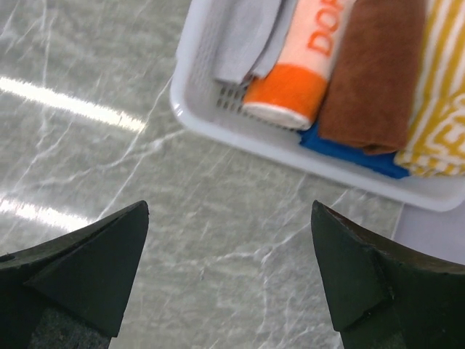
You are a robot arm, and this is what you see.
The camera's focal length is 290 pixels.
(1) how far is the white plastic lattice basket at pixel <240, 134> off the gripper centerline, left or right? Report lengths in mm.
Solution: 6 millimeters right, approximately.
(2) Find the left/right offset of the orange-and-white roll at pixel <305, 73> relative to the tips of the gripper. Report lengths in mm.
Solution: Close to 75 millimeters right.
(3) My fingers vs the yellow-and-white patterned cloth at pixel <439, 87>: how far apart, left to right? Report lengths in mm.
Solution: Maybe 205 millimeters right.
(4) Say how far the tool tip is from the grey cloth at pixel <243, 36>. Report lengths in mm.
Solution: I estimate 236 millimeters.
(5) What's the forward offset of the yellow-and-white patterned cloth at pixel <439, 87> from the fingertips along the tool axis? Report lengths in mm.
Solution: 166 millimeters along the approach axis.
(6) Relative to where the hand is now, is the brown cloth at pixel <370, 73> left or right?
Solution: Looks like right.
